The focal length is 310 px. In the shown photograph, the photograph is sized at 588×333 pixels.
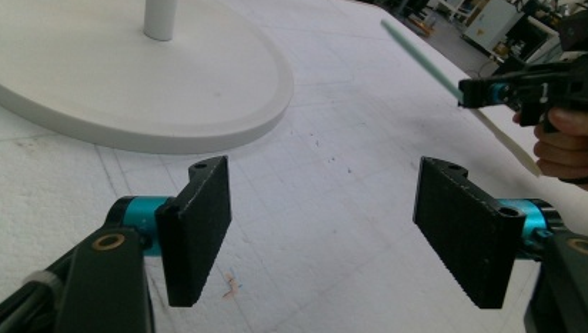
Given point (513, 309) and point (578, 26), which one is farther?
point (578, 26)

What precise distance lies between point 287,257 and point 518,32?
16.395ft

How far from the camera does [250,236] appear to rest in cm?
15.3

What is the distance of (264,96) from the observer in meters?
0.221

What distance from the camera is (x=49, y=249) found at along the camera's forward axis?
114 mm

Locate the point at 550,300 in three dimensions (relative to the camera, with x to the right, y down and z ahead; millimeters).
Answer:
(53, 28, 64)

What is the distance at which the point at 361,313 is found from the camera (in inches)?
5.88

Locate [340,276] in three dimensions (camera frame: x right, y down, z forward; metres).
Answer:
(0.024, 0.056, 0.159)

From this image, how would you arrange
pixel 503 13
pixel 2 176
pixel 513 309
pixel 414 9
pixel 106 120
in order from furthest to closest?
pixel 503 13
pixel 414 9
pixel 513 309
pixel 106 120
pixel 2 176

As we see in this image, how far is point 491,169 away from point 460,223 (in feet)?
0.969

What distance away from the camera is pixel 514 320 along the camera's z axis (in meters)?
0.189

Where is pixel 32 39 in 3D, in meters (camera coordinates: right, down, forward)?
(-0.141, -0.068, 0.165)

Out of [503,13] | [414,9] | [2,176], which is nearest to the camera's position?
[2,176]

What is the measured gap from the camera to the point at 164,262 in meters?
0.071

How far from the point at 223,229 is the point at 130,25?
187 millimetres

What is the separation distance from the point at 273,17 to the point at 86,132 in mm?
273

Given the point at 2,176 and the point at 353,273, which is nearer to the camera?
the point at 2,176

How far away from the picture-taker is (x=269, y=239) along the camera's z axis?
0.156 meters

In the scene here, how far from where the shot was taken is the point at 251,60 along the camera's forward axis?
248 millimetres

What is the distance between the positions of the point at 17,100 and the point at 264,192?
0.124 m

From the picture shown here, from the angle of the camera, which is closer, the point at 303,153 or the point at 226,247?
the point at 226,247

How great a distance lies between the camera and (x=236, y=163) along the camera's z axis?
0.594 feet

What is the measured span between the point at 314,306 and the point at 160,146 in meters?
0.110
